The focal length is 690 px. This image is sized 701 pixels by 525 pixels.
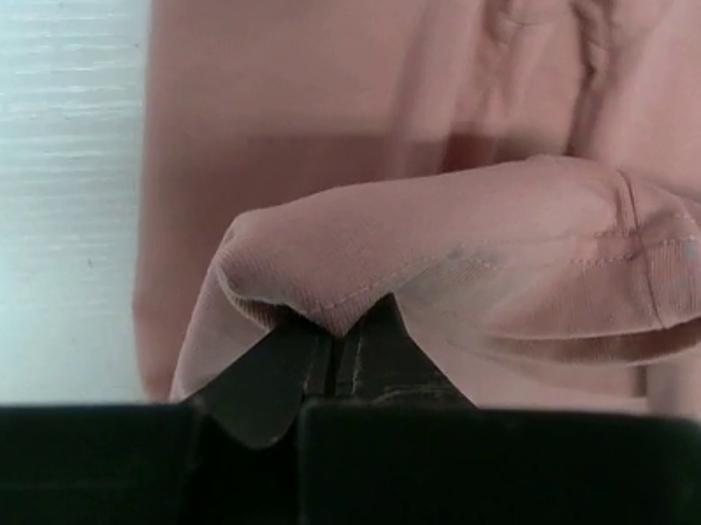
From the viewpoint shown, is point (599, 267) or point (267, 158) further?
point (267, 158)

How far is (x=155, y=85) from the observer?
0.609 feet

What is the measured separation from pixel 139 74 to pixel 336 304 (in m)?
0.103

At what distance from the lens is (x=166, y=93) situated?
0.187 meters

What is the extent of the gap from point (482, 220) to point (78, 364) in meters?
0.141

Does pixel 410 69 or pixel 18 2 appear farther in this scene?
pixel 410 69

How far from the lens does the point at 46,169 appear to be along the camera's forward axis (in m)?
0.190

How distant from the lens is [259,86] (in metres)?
0.191

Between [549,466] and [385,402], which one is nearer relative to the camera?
[549,466]

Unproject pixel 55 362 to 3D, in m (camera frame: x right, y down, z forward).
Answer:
(-0.091, 0.031, 0.218)

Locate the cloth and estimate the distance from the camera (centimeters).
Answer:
[494,258], 15.4 centimeters

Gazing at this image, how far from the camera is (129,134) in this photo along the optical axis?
7.49 inches

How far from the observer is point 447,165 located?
0.214m

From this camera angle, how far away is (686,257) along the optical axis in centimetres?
16.4

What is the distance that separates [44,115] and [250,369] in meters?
0.125

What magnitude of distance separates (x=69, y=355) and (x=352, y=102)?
0.383ft

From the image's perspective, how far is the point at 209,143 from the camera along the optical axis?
0.642ft

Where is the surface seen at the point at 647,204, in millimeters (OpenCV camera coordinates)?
(72, -14, 164)
